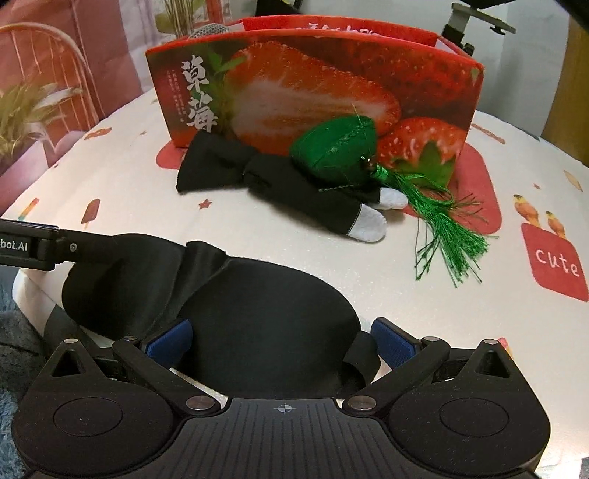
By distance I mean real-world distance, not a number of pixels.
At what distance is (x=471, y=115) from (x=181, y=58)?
0.838ft

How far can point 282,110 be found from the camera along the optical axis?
0.705 ft

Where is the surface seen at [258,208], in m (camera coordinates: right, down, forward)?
(-0.019, -0.040, 0.220)

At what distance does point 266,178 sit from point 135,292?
0.128m

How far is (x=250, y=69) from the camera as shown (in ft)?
0.623

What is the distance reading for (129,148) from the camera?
0.314 m

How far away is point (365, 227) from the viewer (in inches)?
7.43

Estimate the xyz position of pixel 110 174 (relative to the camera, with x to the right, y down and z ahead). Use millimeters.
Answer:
(-211, -102, 280)

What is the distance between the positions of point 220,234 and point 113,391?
6.38 inches

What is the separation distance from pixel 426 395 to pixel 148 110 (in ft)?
1.736

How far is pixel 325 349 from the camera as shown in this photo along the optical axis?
0.427 feet

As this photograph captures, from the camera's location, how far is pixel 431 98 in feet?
0.520

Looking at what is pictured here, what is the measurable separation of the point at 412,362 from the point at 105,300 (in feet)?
0.637

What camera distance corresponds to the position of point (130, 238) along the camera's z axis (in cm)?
18.9

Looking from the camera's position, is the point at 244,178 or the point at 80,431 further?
the point at 244,178

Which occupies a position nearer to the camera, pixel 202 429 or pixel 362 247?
pixel 202 429

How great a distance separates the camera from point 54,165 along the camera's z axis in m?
0.330

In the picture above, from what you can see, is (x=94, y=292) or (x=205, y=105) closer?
(x=94, y=292)

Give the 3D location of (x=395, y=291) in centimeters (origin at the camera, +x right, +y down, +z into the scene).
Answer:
(7.3, 2.2, 16.8)

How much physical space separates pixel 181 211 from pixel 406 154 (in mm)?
200

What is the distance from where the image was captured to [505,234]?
186mm

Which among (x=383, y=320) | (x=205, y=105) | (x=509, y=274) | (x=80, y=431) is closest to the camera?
(x=80, y=431)

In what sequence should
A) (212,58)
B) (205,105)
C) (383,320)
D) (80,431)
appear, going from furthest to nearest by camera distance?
(205,105) → (212,58) → (383,320) → (80,431)
